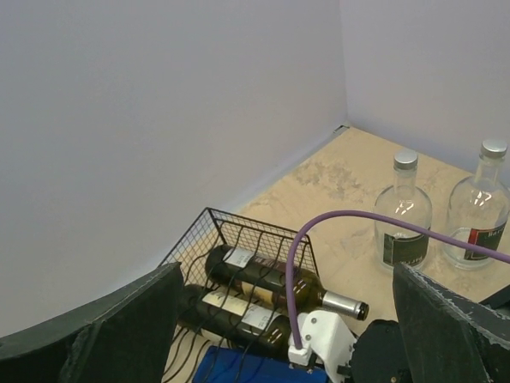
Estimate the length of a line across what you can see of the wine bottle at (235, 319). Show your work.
True size ≈ 6.2 cm
Edges: (228, 339), (244, 299)
Apparent size = √((244 − 228)² + (339 − 299)²) = 43 px
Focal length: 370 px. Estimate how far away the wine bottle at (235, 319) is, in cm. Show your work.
Depth = focal length × true size ÷ apparent size = 370 × 6.2 ÷ 43 = 53.3 cm
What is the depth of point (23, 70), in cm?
49.1
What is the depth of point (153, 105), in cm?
63.7
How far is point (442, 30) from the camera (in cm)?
71.1
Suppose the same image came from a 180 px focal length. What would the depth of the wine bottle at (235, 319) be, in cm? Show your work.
Depth = focal length × true size ÷ apparent size = 180 × 6.2 ÷ 43 = 26.0 cm
